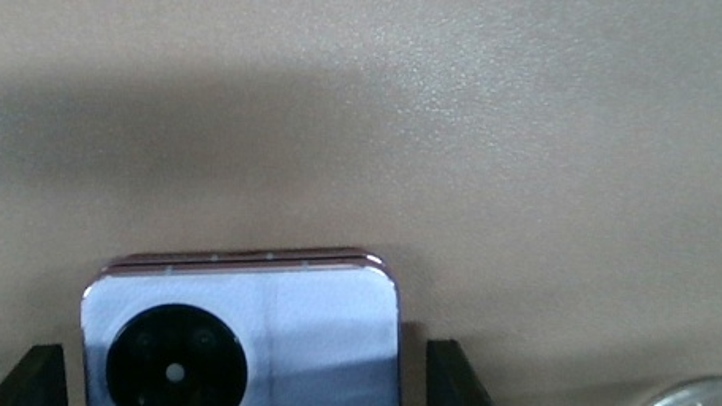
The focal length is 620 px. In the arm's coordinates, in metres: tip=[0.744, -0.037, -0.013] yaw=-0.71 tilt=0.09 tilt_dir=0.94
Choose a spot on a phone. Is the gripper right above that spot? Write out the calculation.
Phone: at (243, 371)
Going straight down, the gripper lands at: (246, 352)
Error right in the picture ≈ 0.000 m
Error up in the picture ≈ 0.003 m
Picture right, in the arm's axes = (cos(yaw), sin(yaw)) = (cos(-0.71), sin(-0.71)) = (0.758, -0.652)
Picture up, in the arm's axes = (-sin(yaw), cos(yaw)) = (0.652, 0.758)
Move = error right × picture right + error up × picture up = 0.000 × (0.758, -0.652) + 0.003 × (0.652, 0.758) = (0.002, 0.002) m
Target = tip + move = (0.744, -0.037) + (0.002, 0.002) = (0.746, -0.035) m
Distance to move = √(0.002² + 0.002²) = 0.003 m
Lined up (within 0.02 m)? 0.003 < 0.02, so yes
